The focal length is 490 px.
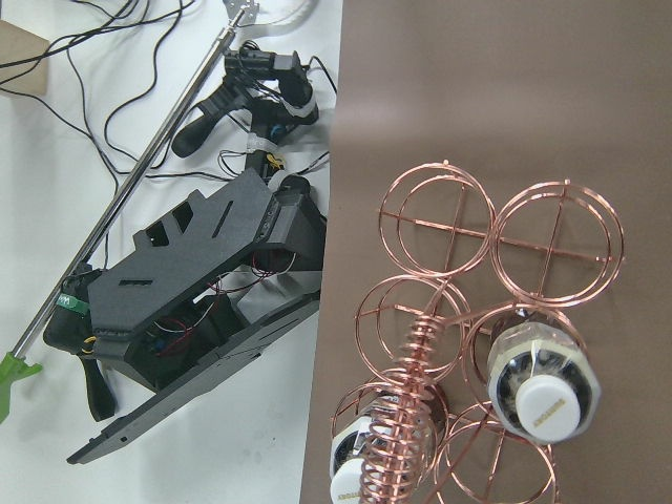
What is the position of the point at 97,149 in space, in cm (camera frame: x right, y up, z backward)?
(-38.3, 16.9, -78.1)

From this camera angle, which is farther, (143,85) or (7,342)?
(7,342)

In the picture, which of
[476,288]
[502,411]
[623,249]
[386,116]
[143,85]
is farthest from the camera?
[143,85]

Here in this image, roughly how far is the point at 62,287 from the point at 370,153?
19.23 inches

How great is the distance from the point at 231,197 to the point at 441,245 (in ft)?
0.79

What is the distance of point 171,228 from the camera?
574 millimetres

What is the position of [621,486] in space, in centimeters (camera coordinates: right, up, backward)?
(24.6, -20.1, -42.0)

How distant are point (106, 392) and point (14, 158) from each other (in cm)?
44.2

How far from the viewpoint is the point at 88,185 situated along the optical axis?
787mm

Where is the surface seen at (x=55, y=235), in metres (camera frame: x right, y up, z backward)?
(-0.468, 0.032, -0.812)

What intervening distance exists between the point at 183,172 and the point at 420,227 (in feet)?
1.31

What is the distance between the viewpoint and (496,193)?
457mm

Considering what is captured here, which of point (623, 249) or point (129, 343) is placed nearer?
point (623, 249)

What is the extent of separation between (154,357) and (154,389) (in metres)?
0.04

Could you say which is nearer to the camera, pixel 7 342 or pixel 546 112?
pixel 546 112

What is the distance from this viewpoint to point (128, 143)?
0.76 m

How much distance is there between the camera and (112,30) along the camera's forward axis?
0.77m

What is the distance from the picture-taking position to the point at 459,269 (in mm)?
458

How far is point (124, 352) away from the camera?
51.2 cm

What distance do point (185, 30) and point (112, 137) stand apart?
0.20 meters

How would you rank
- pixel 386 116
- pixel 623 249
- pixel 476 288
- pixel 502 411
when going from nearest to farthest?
pixel 502 411, pixel 623 249, pixel 476 288, pixel 386 116

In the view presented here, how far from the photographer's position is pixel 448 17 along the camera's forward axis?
47.1 centimetres

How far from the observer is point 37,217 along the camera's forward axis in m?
0.83
